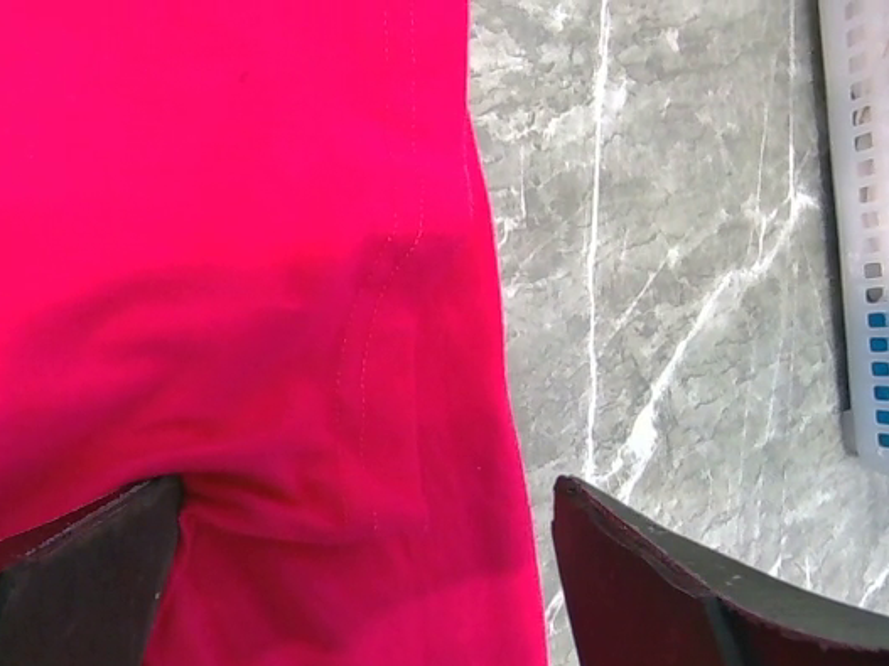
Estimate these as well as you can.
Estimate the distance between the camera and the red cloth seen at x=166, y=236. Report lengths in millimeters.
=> 144 millimetres
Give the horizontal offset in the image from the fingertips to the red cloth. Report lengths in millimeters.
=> 43 millimetres left
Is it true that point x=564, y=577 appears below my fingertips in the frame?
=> yes
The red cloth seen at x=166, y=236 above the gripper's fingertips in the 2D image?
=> yes
